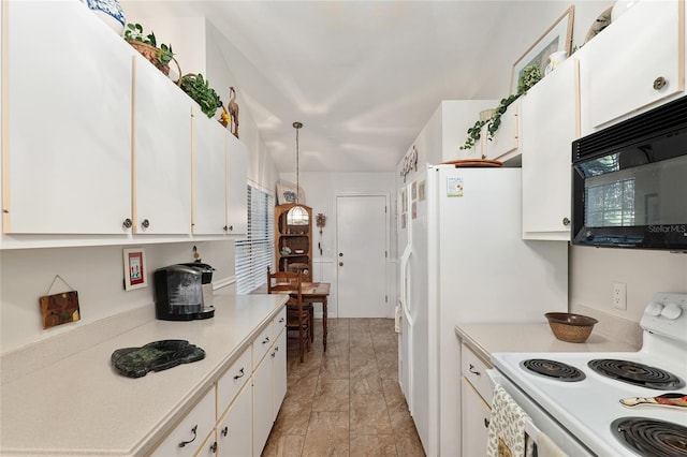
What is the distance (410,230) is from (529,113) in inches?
39.8

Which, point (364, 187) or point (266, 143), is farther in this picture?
point (364, 187)

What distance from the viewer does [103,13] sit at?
46.8 inches

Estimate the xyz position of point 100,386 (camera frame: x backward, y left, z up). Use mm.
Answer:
(-1027, 768, -500)

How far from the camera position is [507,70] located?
98.4 inches

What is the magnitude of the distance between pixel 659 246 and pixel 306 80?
303 cm

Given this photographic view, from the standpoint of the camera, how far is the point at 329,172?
550 cm

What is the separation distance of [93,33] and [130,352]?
3.72ft

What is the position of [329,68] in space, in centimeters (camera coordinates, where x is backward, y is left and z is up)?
(-304, 14, 150)

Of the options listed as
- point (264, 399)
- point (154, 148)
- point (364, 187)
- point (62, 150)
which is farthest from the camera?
point (364, 187)

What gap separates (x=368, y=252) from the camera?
5480 mm

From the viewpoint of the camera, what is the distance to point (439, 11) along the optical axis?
7.80 feet

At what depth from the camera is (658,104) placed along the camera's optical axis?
0.99 metres

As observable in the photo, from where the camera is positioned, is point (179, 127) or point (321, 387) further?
point (321, 387)

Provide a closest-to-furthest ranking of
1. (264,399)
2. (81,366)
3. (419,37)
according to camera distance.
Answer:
1. (81,366)
2. (264,399)
3. (419,37)

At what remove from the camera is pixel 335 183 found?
5.51 m

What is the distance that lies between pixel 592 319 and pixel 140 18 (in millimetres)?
3345

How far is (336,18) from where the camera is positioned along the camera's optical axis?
247 centimetres

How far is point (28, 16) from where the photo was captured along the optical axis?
0.84 m

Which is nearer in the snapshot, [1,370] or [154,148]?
[1,370]

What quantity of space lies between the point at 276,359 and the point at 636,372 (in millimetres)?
1987

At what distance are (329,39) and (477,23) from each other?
45.7 inches

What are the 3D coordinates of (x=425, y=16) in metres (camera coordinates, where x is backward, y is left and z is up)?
(-2.43, -0.61, 1.58)
